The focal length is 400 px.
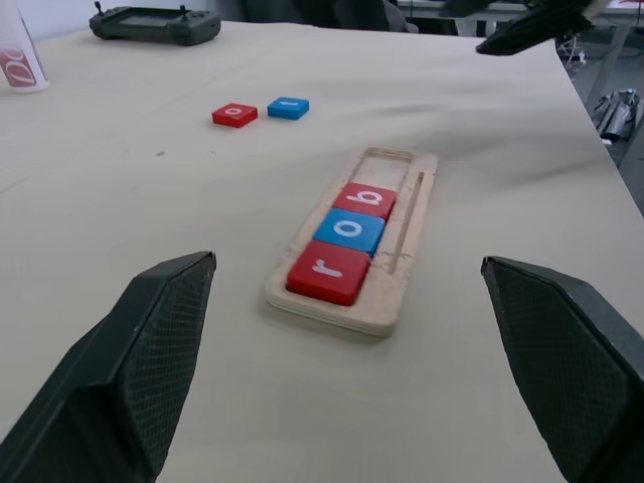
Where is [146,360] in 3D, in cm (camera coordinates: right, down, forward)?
(-2.9, 1.9, 6.4)

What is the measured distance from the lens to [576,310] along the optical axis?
0.068 m

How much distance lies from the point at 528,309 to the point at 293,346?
4.42 inches

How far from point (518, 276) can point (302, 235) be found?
152mm

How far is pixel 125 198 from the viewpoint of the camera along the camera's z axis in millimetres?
265

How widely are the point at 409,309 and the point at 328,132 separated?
0.214 metres

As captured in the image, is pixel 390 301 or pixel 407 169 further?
pixel 407 169

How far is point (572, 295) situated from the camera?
0.234 ft

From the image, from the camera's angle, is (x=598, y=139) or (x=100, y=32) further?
(x=100, y=32)

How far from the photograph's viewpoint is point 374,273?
20.0cm

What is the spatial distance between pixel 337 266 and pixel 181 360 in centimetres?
12.2

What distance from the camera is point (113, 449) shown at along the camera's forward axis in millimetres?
60

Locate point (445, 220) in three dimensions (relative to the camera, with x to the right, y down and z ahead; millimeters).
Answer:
(78, -15, 254)

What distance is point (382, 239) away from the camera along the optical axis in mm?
219

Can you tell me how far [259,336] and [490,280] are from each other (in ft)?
0.359

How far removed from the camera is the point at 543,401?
0.075 meters

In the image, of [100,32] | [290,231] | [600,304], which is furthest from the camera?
[100,32]

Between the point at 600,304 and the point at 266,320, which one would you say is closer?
the point at 600,304

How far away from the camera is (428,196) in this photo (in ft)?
0.875

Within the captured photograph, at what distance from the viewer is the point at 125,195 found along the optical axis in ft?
0.877

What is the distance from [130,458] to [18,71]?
514 mm

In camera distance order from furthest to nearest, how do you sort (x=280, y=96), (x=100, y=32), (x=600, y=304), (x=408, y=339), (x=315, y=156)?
(x=100, y=32) → (x=280, y=96) → (x=315, y=156) → (x=408, y=339) → (x=600, y=304)

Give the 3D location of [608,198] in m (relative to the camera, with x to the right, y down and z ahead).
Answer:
(0.195, -0.031, 0.268)
